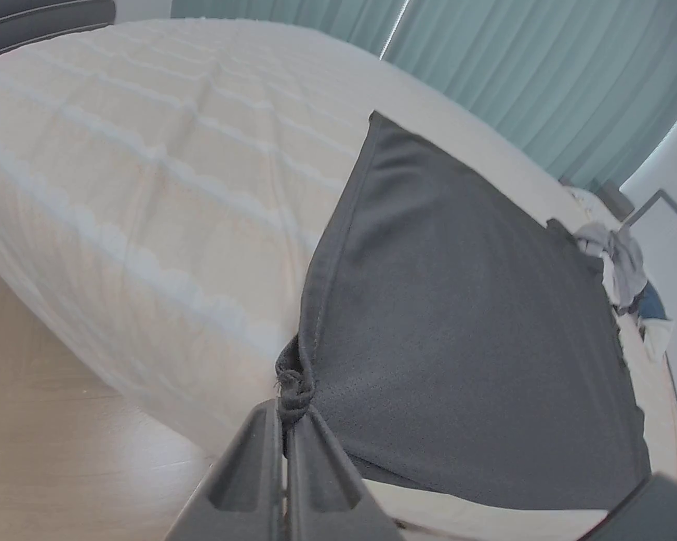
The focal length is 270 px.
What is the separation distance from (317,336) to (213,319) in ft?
0.179

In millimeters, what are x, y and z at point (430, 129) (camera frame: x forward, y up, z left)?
(511, 283, -196)

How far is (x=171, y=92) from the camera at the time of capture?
21.6 cm

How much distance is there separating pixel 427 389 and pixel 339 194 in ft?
0.526

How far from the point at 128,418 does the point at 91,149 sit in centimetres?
45.7

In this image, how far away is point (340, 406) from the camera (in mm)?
127

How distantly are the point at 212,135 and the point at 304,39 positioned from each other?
809 millimetres

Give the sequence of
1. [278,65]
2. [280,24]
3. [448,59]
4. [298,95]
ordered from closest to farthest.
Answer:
1. [298,95]
2. [278,65]
3. [280,24]
4. [448,59]

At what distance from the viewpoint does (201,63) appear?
0.948 ft

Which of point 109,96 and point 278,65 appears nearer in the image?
point 109,96

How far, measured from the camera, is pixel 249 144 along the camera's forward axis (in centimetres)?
21.3

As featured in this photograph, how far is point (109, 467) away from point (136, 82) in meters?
0.579

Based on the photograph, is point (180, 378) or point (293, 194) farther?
point (293, 194)

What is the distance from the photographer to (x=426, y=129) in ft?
1.633

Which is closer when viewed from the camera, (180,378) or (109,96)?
(180,378)

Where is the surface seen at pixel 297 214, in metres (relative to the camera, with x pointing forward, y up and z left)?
(0.187, 0.040, 0.028)

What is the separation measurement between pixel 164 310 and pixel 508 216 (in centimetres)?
41.8

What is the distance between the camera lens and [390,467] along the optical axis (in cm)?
12.5

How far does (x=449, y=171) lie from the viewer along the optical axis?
34.6 cm

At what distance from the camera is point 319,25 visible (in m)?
1.259

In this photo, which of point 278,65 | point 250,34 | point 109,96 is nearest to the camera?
point 109,96

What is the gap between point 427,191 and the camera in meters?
0.282

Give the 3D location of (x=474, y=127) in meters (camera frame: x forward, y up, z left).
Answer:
(0.828, 0.475, -0.477)
